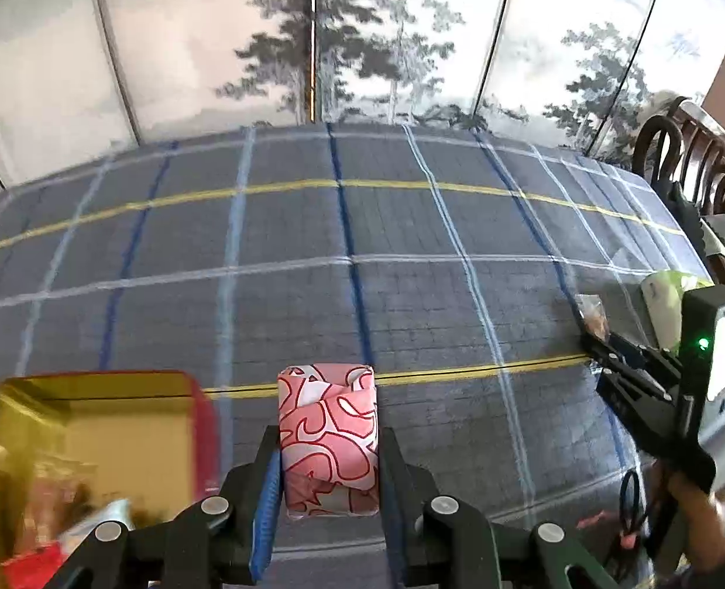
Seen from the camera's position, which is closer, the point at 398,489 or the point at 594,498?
the point at 398,489

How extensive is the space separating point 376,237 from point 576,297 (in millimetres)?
207

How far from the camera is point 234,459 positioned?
201mm

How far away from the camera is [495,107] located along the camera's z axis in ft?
3.150

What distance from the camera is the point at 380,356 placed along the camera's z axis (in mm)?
256

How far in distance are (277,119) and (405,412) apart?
85.6 cm

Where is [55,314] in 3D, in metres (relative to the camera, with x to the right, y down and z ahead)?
(-0.282, 0.007, 0.244)

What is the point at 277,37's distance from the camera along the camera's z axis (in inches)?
26.19

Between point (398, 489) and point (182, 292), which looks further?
point (182, 292)

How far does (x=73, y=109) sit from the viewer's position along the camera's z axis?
63.5 cm

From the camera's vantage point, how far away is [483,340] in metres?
0.274

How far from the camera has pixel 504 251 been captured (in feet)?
1.109

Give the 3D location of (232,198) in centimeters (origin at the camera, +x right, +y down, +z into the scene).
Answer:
(-13.0, -10.1, 34.4)

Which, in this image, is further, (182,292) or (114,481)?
(182,292)

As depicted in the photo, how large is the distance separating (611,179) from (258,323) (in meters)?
0.621

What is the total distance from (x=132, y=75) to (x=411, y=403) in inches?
38.21

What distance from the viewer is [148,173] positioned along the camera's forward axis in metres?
0.369

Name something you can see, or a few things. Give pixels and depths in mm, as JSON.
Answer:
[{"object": "checked tablecloth", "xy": [274, 276], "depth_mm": 288}, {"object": "pink patterned snack packet", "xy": [328, 440], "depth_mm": 98}, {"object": "gold tin", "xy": [99, 416], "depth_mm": 199}]
